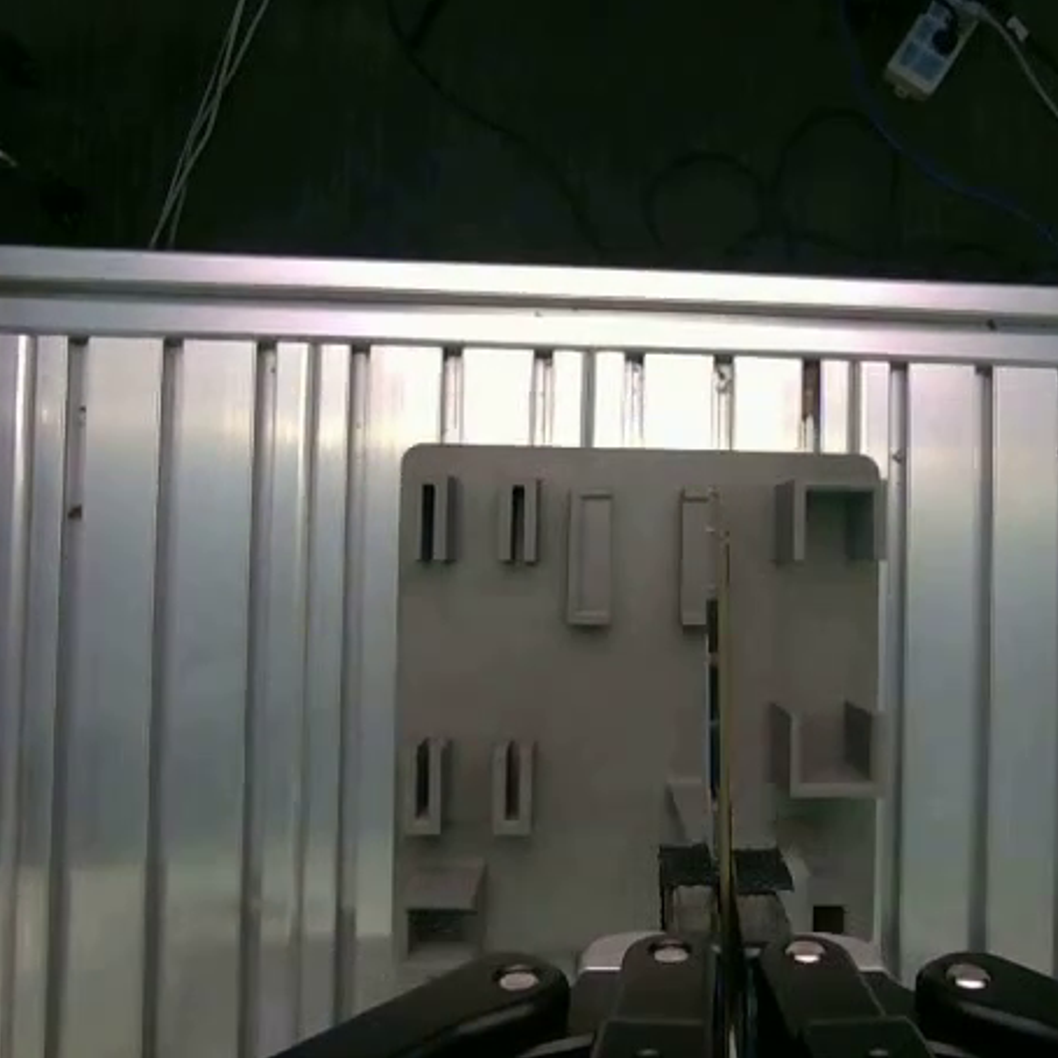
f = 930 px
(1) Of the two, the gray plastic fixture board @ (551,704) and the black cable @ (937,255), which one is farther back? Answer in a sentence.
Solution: That would be the black cable.
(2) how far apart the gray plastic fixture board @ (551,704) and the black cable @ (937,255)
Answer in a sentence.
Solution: My estimate is 42.7 in.
